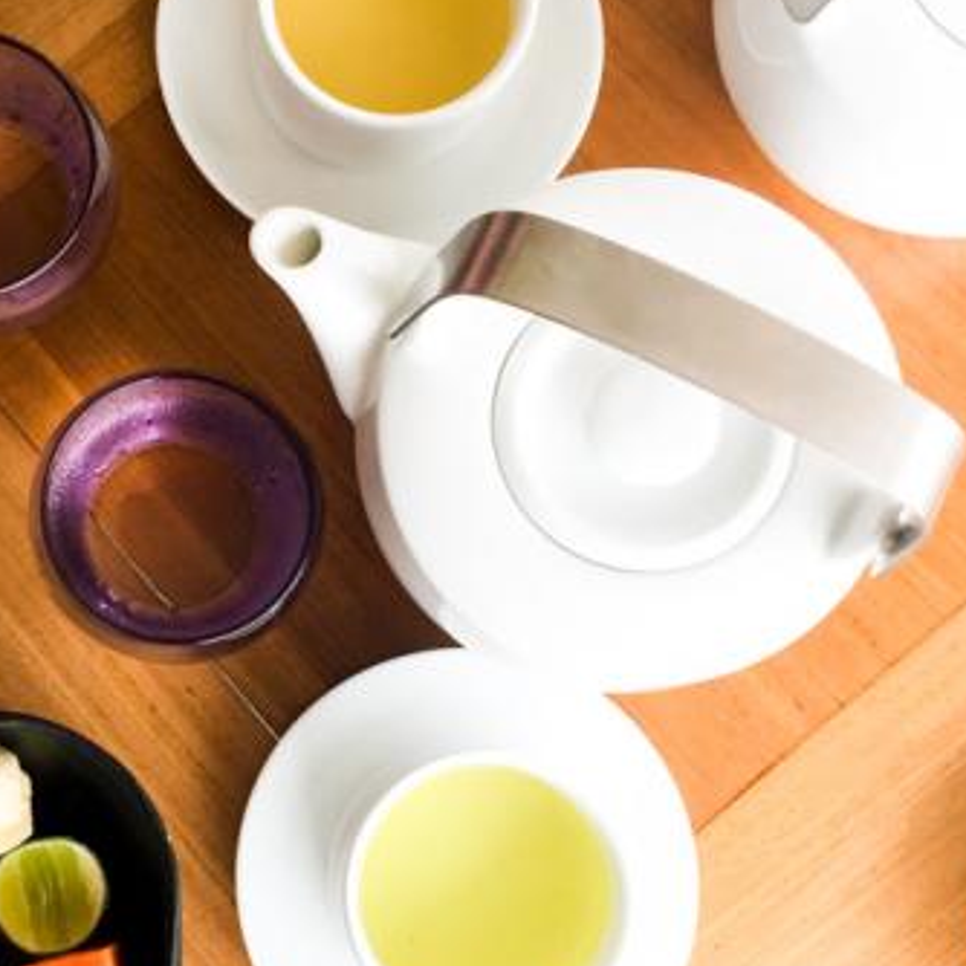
<question>What is the distance between the camera and the white saucer located at (389, 750) (inches)? Reply in plain English.</question>
<answer>Estimated at 37.9 inches.</answer>
<question>whats closer to the camera point (96, 443) or the white teapot located at (617, 423)
Reply in plain English.</question>
<answer>Should be the white teapot located at (617, 423).</answer>
<question>Let me know the depth of point (657, 420). Use inches. Reply in plain English.</question>
<answer>Its depth is about 33.0 inches.</answer>
<question>How far is point (229, 169) from where the picture was taken (inches)? Reply in plain English.</question>
<answer>The camera is 38.3 inches from point (229, 169).</answer>
<question>Tell me how far into the scene point (76, 955) sits, measured from the camera. Use inches. Reply in plain English.</question>
<answer>Roughly 37.0 inches.</answer>
<question>how far is it the white saucer located at (389, 750) to the white teapot located at (617, 423)
Use inches. Reply in plain English.</question>
<answer>It comes to 6.6 inches.</answer>
